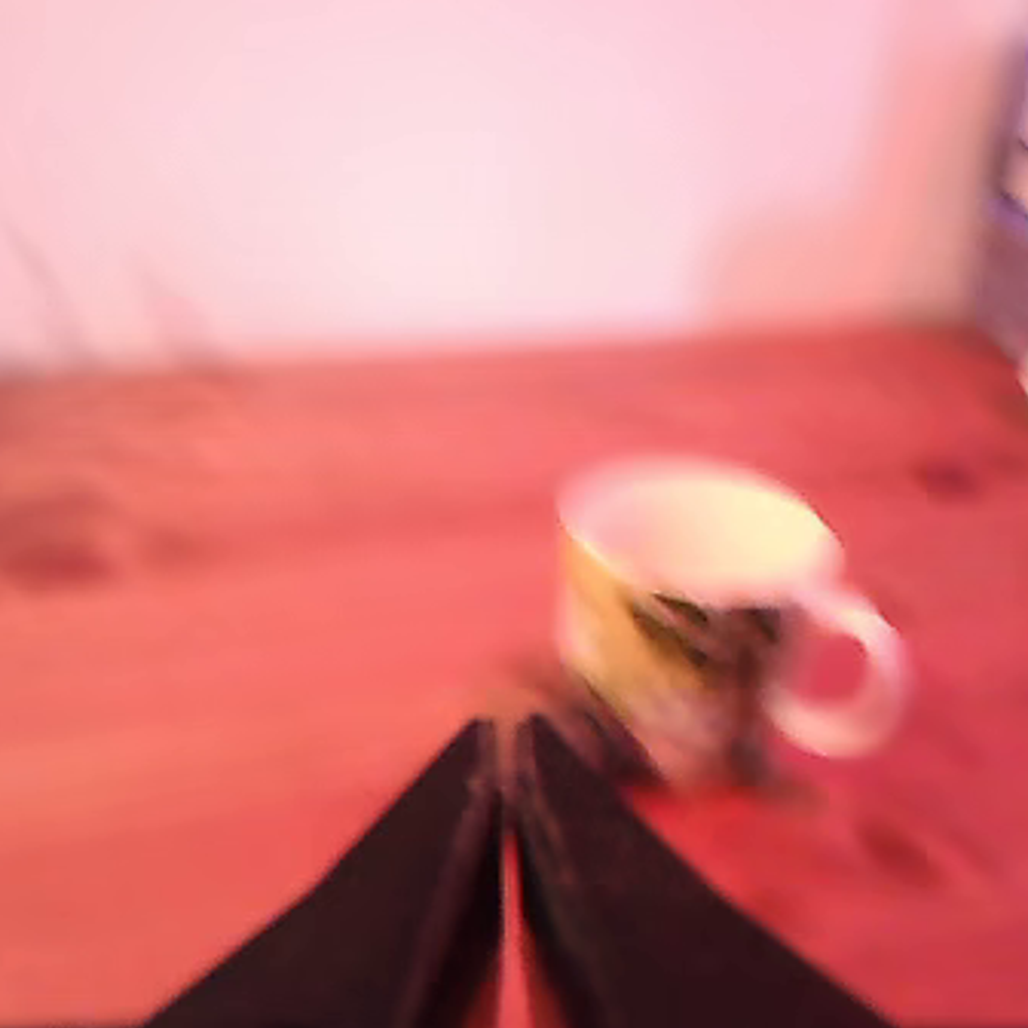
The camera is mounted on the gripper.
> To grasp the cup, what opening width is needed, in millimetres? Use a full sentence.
To fit around the cup, the fingers should spread 100 mm.
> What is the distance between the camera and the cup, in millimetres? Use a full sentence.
Along the camera's viewing axis, the cup is 412 mm out.
